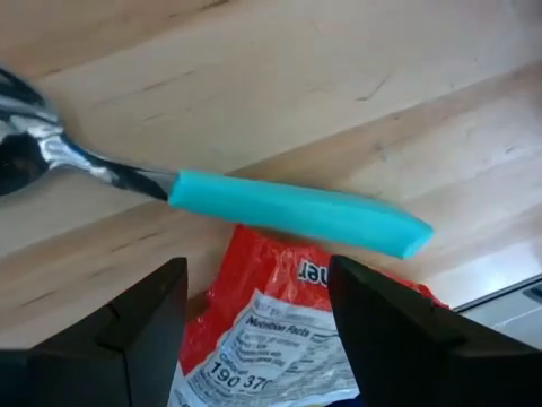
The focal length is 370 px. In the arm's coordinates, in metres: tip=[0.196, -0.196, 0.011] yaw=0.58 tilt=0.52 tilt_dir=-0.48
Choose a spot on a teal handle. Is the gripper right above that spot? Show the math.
Teal handle: pixel (338, 216)
Going straight down, the gripper lands at: (255, 259)
Gap right in the picture ~ 0.028 m
Gap up in the picture ~ 0.009 m
Picture right, in the arm's axes = (cos(yaw), sin(yaw)) = (cos(0.58), sin(0.58)) = (0.836, 0.548)
Picture up, in the arm's axes = (-sin(yaw), cos(yaw)) = (-0.548, 0.836)
Move = gap right * picture right + gap up * picture up = 0.028 * (0.836, 0.548) + 0.009 * (-0.548, 0.836) = (0.018, 0.023) m
Goal = tip + move = (0.196, -0.196) + (0.018, 0.023) = (0.214, -0.173) m
Length of the move = sqrt(0.018**2 + 0.023**2) = 0.029 m
Lined up (within 0.02 m)? 0.029 >= 0.02, so no
